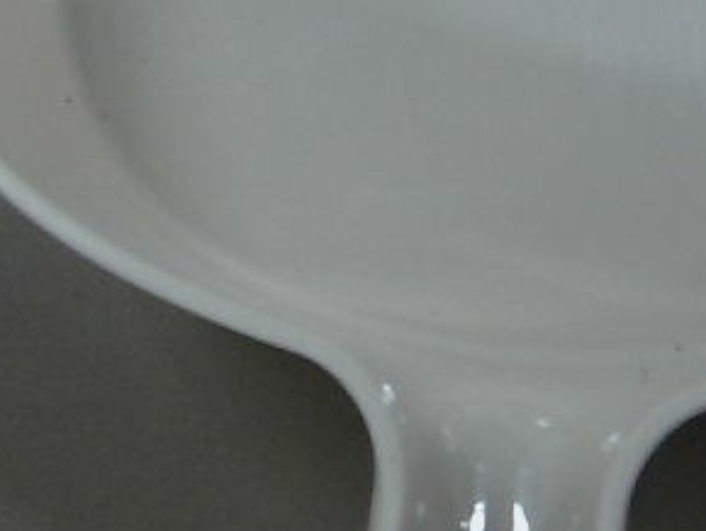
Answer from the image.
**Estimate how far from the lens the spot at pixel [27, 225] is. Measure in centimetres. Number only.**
21.8

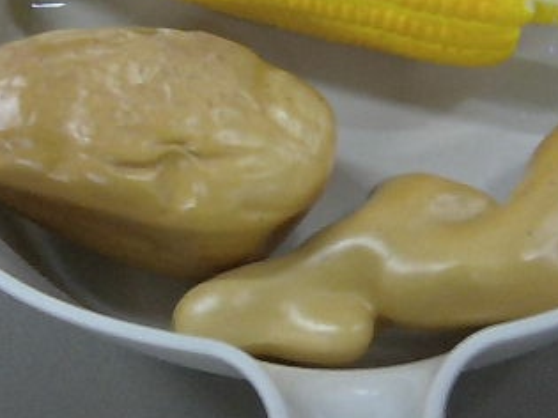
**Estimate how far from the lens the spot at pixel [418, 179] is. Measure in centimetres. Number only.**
20.2

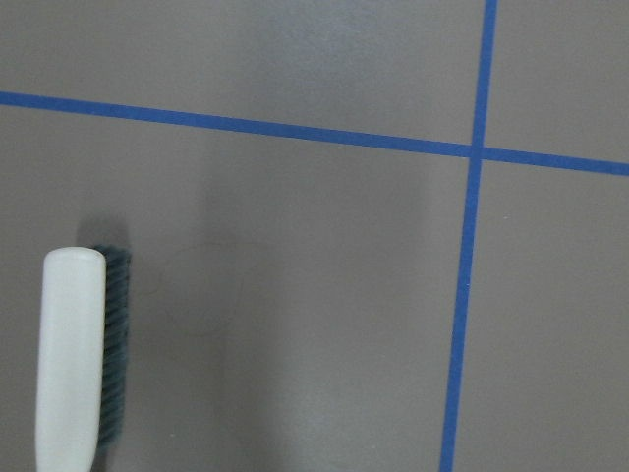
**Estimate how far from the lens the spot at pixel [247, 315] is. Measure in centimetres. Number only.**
34.1

